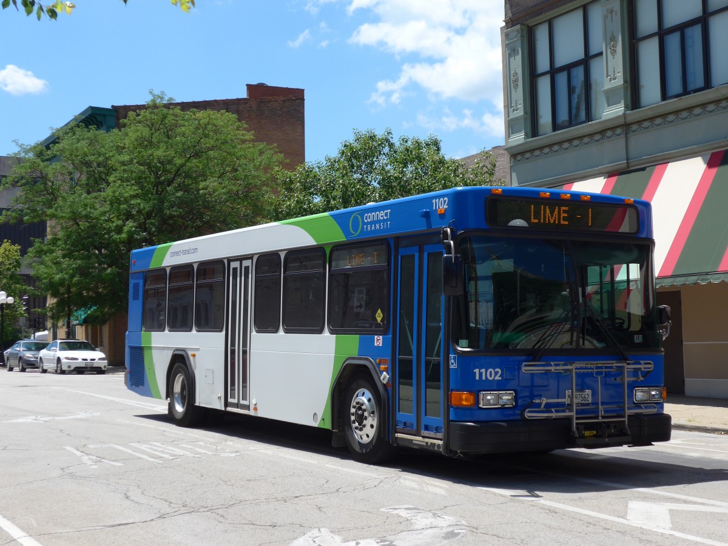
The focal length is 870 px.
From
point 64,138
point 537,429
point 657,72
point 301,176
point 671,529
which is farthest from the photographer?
point 64,138

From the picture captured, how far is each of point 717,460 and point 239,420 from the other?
338 inches

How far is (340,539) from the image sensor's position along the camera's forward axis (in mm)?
6574

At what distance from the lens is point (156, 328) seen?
54.1 feet

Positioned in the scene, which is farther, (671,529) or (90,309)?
(90,309)

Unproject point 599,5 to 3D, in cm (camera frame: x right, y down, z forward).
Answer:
(588, -670, 2180)

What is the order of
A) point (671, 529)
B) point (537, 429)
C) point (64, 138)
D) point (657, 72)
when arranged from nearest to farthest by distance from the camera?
point (671, 529) < point (537, 429) < point (657, 72) < point (64, 138)

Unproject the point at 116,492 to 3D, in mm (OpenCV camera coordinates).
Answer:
(-2484, 2210, 8758)

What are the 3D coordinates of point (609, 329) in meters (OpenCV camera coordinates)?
(2.69, 0.62, 9.56)

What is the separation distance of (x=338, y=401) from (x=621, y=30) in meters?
14.1

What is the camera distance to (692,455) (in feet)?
38.1

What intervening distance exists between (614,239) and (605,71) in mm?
12853

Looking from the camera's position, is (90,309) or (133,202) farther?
(90,309)

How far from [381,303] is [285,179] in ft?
88.9

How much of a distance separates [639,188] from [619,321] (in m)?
10.8

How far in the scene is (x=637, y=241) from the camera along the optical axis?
9.98m

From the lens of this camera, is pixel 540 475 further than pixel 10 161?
No

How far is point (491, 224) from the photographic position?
909cm

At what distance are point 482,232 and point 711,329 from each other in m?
12.0

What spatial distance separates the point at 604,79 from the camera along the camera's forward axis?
21.5 m

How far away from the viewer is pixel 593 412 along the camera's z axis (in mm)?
9234

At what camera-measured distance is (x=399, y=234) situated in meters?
9.97

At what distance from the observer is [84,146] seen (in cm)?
4116
